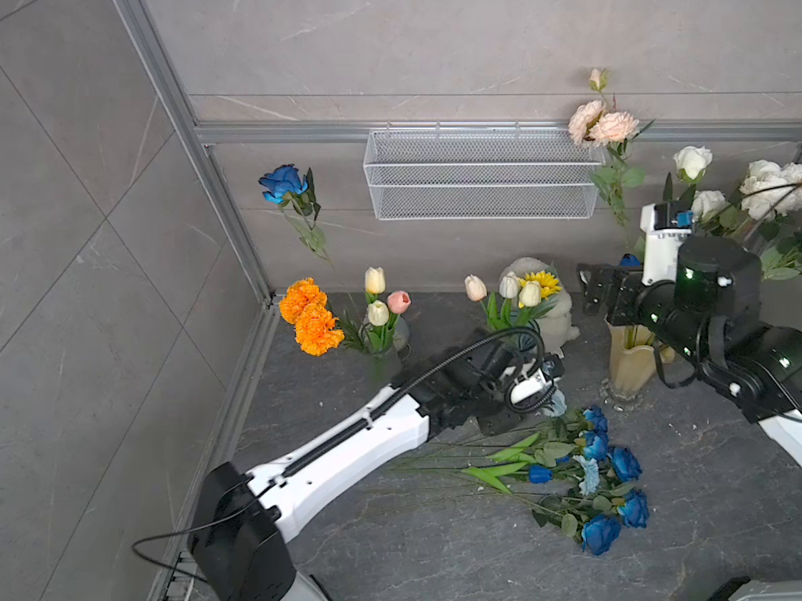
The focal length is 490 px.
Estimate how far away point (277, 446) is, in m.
0.972
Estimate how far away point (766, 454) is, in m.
0.954
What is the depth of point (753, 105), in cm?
91.5
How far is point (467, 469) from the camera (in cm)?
91.7
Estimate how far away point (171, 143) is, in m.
0.902
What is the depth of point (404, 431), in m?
0.513
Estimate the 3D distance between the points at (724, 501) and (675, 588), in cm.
19.3
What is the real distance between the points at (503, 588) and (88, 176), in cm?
88.6
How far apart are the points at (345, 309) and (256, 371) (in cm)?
40.2
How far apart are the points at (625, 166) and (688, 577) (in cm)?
68.8
